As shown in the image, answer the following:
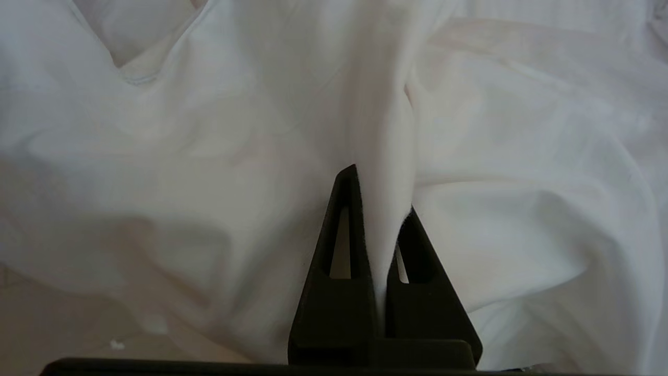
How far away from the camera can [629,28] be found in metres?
0.52

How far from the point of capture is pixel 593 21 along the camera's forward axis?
515mm
